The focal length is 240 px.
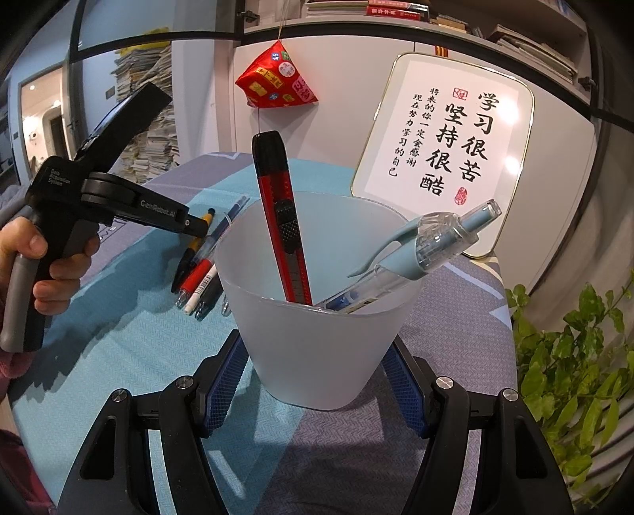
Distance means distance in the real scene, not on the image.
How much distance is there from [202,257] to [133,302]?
0.079 metres

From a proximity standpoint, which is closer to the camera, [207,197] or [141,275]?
[141,275]

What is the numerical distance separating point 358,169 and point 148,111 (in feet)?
0.817

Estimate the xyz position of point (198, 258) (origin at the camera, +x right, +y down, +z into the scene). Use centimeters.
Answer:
(-10.8, -1.1, 20.9)

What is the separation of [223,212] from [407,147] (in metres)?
0.236

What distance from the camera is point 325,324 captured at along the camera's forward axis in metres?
0.068

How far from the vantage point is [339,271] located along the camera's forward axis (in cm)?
12.9

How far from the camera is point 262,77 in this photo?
1.346 ft

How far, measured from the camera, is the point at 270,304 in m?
0.067

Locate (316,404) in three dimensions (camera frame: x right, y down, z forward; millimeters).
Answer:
(1, 69, 114)

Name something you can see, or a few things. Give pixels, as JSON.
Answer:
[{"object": "pale blue clip", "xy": [391, 242]}]

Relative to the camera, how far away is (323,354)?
78 millimetres

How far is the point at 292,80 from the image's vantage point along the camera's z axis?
0.448 metres

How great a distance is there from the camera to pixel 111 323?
150mm

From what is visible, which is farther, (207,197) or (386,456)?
(207,197)

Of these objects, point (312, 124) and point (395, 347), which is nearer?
point (395, 347)

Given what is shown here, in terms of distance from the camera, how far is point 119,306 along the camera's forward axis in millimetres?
164

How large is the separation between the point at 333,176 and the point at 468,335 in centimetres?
31.2
